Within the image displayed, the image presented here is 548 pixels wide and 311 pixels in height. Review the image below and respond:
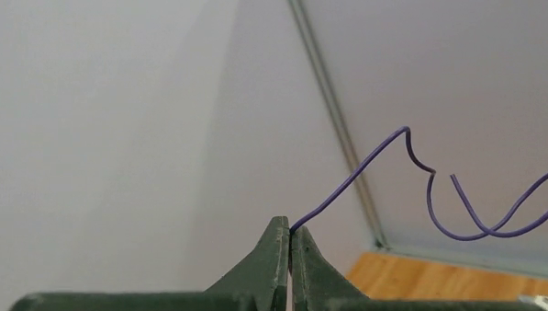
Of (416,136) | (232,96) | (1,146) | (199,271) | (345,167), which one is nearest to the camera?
(1,146)

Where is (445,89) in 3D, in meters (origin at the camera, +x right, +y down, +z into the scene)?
(0.373, -0.143, 0.853)

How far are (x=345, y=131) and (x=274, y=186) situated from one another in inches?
11.16

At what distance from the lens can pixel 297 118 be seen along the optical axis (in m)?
0.98

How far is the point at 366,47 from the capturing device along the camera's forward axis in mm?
929

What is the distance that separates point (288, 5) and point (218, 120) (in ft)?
1.15

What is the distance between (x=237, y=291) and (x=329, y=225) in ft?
3.28

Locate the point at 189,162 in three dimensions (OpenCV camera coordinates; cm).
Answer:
(-16.3, 1.4, 77.7)

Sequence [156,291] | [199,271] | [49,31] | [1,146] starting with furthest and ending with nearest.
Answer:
[199,271] → [156,291] → [49,31] → [1,146]

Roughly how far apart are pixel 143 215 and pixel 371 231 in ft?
2.37

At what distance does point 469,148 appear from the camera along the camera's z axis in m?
0.88

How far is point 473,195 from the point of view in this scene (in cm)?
92.6

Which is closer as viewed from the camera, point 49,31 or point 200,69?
point 49,31

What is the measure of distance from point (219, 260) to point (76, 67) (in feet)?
1.46

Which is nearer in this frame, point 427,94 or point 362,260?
point 427,94

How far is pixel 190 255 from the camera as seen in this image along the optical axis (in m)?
0.77

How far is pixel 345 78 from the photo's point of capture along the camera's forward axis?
3.312 ft

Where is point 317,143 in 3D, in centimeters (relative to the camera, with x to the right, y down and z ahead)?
(11.2, -3.1, 102.9)

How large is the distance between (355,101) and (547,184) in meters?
0.47

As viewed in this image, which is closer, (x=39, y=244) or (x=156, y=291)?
(x=39, y=244)

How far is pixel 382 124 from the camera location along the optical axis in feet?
3.29

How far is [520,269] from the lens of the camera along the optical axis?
89.4 centimetres

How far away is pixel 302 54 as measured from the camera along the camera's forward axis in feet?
3.25
